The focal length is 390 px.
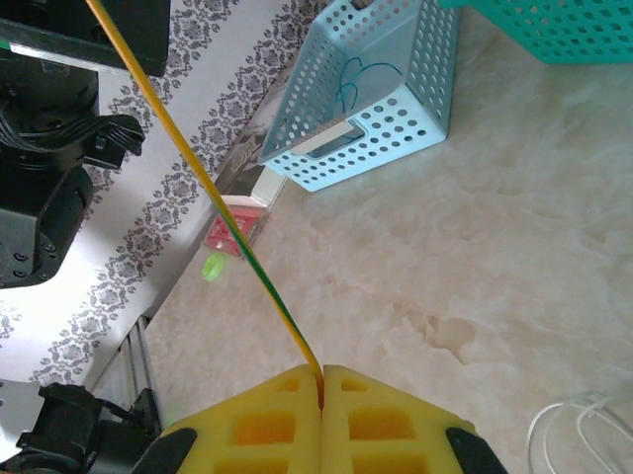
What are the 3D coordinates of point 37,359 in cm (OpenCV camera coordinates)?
(-49.3, 21.0, 67.8)

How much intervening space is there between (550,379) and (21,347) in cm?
78.5

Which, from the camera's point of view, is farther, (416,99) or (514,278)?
(416,99)

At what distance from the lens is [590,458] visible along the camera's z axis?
0.185 metres

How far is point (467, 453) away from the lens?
5.7 centimetres

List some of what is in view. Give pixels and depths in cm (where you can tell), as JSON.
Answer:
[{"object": "blue wire", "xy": [356, 74]}, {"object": "thin yellow-green wire", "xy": [221, 206]}, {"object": "pale blue basket", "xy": [396, 128], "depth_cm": 36.4}]

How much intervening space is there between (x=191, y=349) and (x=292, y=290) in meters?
0.200

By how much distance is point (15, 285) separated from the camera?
0.212 meters

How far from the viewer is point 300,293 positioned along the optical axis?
415mm

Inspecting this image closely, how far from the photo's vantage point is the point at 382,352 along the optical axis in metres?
0.302

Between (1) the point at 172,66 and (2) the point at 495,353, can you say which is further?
(1) the point at 172,66

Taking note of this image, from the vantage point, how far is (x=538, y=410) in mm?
209

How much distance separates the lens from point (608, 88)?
0.273 metres

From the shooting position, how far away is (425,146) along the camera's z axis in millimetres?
379

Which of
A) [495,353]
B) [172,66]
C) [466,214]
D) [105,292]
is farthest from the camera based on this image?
[105,292]

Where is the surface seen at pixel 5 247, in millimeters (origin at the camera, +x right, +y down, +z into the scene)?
(-154, 3, 190)

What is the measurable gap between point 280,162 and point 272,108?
255 millimetres

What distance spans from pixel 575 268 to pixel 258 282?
344 mm
